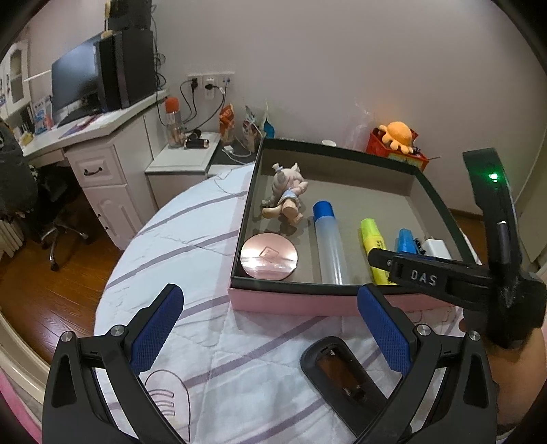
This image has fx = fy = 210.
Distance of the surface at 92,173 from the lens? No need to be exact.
The depth is 61 centimetres.

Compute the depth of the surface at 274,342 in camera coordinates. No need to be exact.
Maybe 16 centimetres.

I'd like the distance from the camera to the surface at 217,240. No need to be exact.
23 centimetres.

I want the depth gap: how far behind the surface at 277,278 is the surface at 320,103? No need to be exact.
The surface at 320,103 is farther by 78 centimetres.

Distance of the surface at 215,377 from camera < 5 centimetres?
no

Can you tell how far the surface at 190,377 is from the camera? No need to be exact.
The camera is 13 centimetres from the surface at 190,377.

